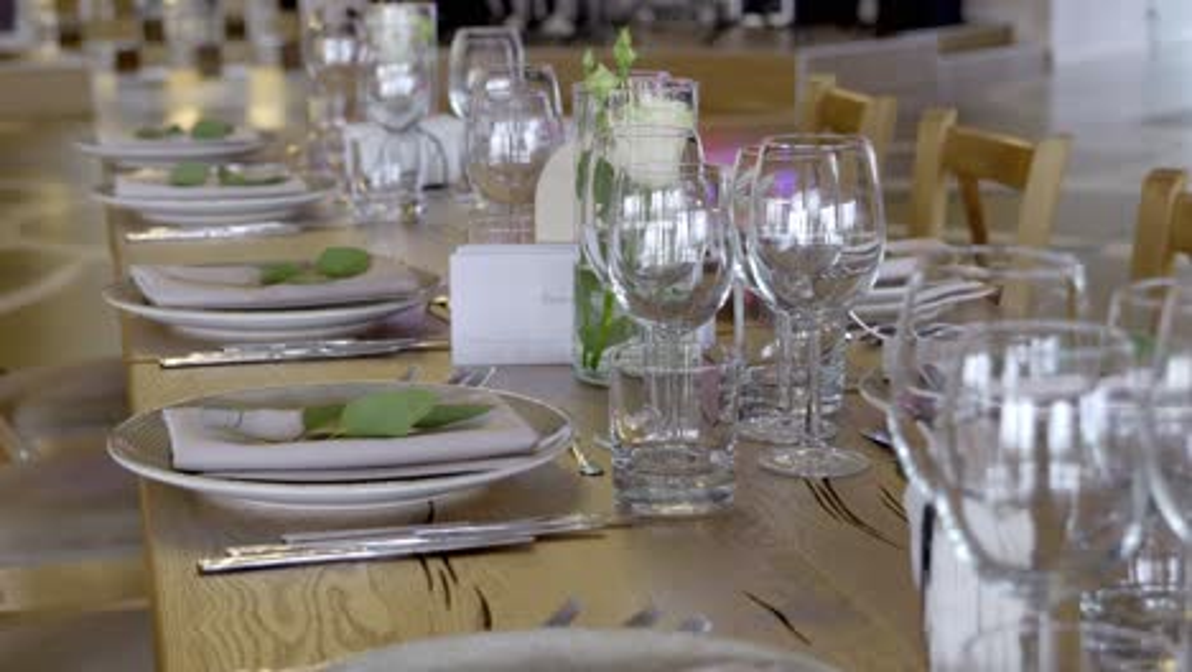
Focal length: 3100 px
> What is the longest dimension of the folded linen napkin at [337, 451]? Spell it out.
Twenty-one centimetres.
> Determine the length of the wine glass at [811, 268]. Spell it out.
Twenty-one centimetres.
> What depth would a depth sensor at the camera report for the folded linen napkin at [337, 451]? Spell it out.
One hundred seventy-eight centimetres.
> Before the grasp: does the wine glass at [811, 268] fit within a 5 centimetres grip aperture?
No.
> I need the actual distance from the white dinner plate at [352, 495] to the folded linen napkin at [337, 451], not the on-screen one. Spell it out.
Four centimetres.
